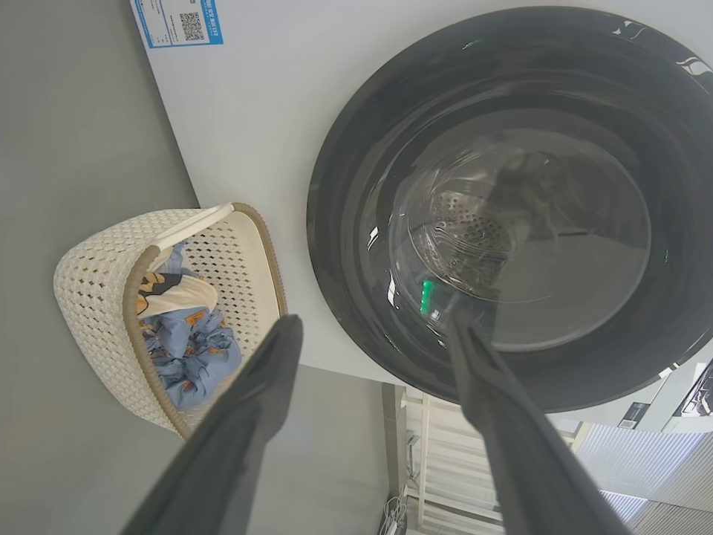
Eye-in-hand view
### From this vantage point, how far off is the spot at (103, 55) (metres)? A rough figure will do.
0.41 m.

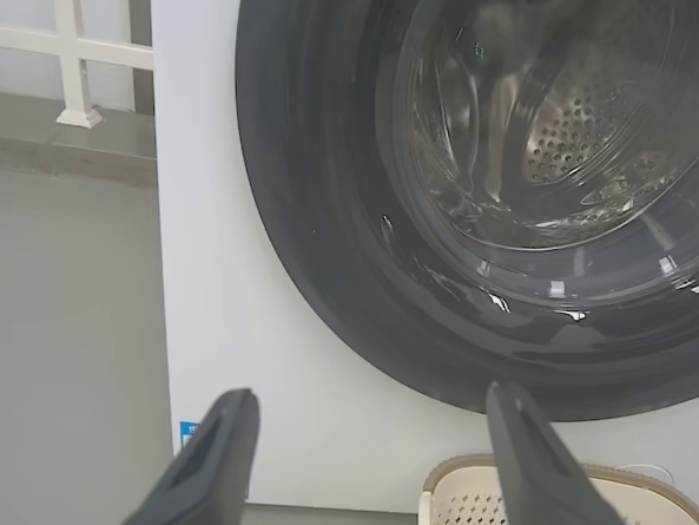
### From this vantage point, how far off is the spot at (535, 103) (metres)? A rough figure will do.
0.42 m.

